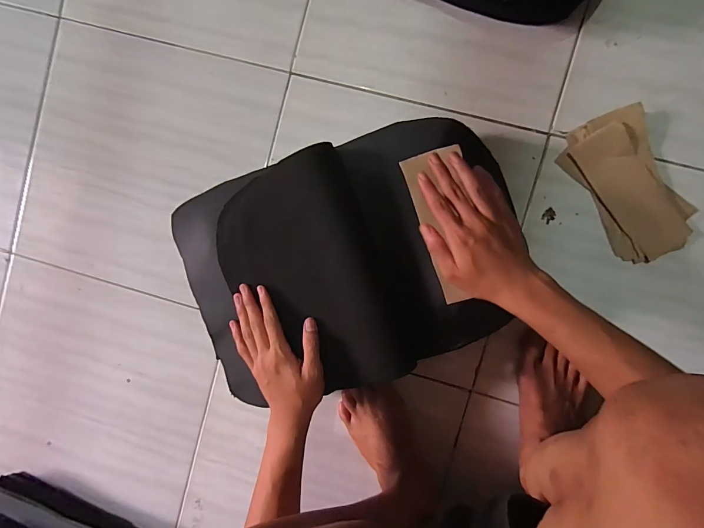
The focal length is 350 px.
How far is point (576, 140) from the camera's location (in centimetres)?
50.5

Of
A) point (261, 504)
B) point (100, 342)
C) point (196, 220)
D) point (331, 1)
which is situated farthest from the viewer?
point (100, 342)

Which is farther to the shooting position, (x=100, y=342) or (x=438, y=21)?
(x=100, y=342)

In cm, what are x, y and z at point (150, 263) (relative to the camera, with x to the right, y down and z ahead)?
(-33.6, -0.1, 58.7)

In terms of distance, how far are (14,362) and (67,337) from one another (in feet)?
0.40

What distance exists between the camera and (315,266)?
451 mm

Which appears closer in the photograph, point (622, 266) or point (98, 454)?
point (622, 266)

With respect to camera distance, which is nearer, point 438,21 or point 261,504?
point 261,504

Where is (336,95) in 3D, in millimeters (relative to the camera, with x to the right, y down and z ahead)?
(-24, -260, 545)

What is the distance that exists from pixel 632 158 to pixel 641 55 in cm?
15.1

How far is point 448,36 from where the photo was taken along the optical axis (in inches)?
20.44

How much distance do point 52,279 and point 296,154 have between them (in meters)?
0.50

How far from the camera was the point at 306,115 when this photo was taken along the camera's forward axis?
1.815 ft

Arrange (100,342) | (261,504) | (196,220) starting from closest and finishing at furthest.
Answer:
(261,504)
(196,220)
(100,342)

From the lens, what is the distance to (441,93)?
53.0 centimetres

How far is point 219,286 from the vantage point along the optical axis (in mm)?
476

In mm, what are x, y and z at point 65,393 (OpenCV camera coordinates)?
(-509, 230, 626)

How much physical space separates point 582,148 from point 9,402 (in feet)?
3.42

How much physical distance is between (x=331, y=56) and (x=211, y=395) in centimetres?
57.2

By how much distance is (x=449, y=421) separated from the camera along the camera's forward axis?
1.800 feet

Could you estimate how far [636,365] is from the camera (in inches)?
13.27

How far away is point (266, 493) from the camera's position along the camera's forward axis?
40.1 cm

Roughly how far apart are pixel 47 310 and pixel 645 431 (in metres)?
0.80
